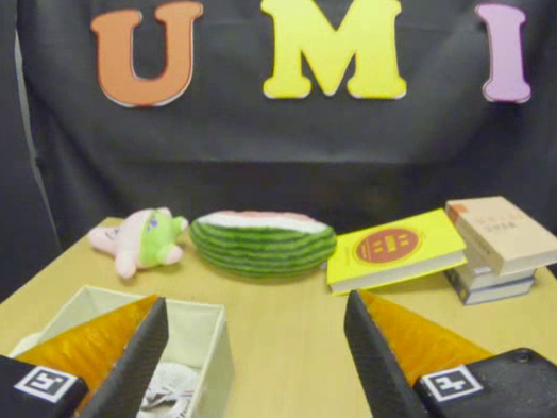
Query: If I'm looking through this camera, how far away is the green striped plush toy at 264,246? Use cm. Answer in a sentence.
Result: In this image, the depth of the green striped plush toy at 264,246 is roughly 64 cm.
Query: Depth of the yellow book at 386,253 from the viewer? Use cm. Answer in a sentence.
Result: Looking through the camera, the yellow book at 386,253 is about 64 cm away.
